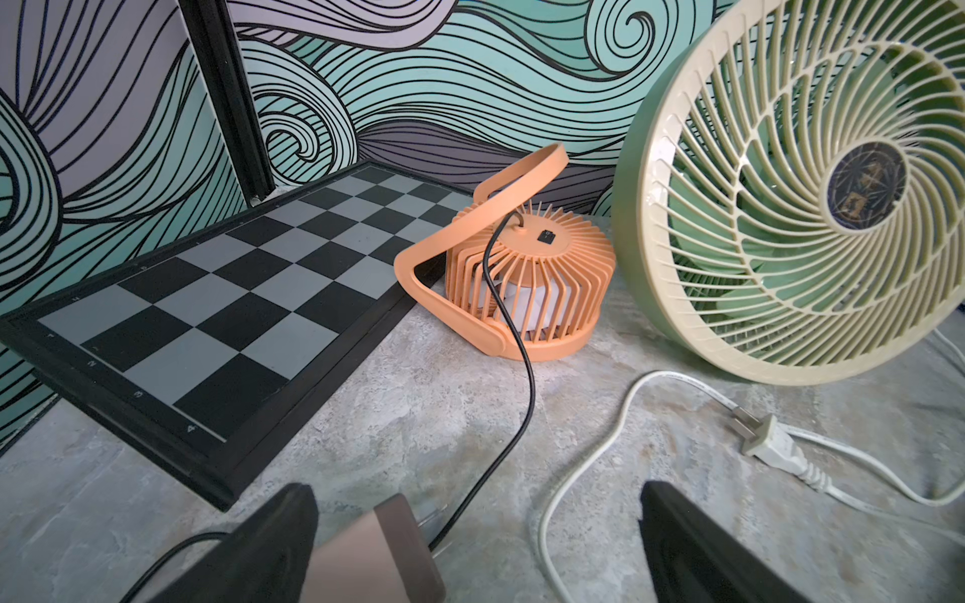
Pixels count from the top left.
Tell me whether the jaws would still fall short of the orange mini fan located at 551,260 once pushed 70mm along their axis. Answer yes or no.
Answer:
yes
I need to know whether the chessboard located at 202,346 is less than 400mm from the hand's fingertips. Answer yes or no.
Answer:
yes
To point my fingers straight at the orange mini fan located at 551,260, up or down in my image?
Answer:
up
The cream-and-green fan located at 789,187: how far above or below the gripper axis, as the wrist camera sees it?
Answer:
up by 58mm
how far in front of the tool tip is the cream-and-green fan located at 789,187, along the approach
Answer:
134mm
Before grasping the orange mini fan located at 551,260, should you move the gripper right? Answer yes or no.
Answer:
yes
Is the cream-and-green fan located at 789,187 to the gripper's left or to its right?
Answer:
right
